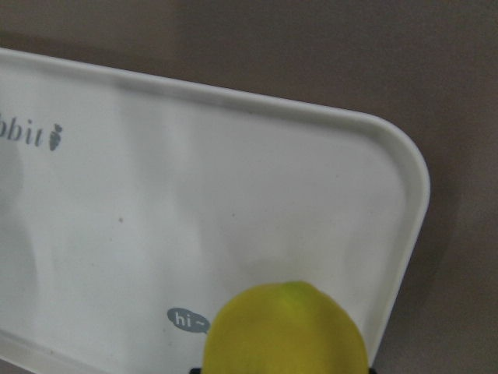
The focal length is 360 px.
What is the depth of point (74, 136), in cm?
20.2
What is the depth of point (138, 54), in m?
0.178
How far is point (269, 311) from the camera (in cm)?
13.0
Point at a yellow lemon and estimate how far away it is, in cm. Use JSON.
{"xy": [284, 331], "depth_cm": 12.3}
